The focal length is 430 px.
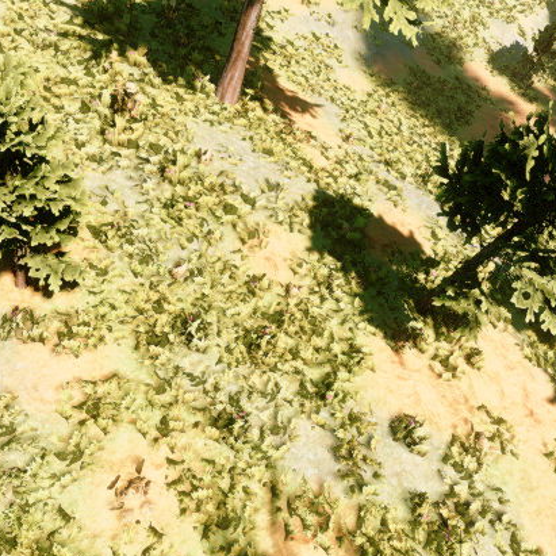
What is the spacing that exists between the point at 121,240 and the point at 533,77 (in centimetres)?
2516

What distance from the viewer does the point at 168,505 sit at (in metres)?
5.67

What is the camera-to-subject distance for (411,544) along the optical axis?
6259 mm

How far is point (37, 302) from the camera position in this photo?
21.8ft

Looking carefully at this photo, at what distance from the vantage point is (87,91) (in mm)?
9655

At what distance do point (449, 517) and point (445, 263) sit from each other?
232 inches

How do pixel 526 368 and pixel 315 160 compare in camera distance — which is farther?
pixel 315 160

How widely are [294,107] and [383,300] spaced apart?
7.30 meters

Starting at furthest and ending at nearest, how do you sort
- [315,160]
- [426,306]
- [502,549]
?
1. [315,160]
2. [426,306]
3. [502,549]

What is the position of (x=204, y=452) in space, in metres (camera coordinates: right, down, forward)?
(-1.08, 2.57, 6.25)

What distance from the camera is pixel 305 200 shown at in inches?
401

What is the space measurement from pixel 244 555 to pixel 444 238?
8.84m

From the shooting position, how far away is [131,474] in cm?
573

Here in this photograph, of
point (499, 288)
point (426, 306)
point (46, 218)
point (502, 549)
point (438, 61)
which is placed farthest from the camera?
point (438, 61)

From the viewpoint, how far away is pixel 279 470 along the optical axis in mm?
6494

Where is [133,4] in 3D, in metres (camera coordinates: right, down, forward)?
(-3.98, -7.45, 12.01)

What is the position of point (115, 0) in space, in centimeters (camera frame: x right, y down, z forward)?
(-436, -739, 1174)

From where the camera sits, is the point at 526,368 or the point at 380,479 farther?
the point at 526,368

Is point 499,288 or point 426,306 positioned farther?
point 499,288

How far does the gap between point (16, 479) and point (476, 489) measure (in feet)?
22.4

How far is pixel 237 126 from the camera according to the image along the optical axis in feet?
36.8

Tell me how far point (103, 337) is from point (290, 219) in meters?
4.67

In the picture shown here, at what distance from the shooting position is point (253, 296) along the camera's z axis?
8194mm
